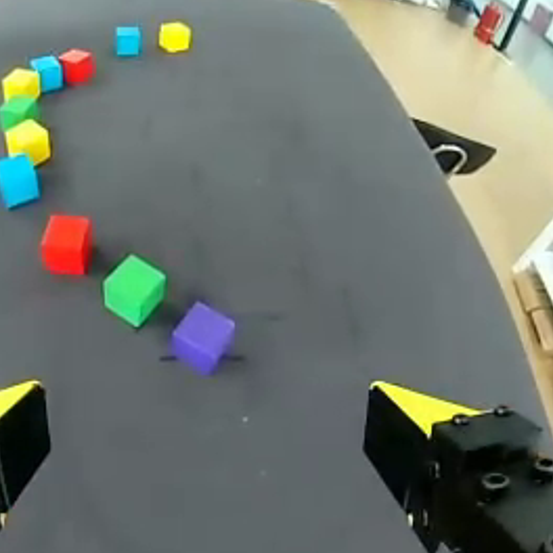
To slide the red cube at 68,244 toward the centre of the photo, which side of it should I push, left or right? Left
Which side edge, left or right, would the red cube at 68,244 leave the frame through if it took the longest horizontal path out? Right
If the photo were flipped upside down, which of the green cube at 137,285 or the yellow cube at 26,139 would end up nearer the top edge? The green cube
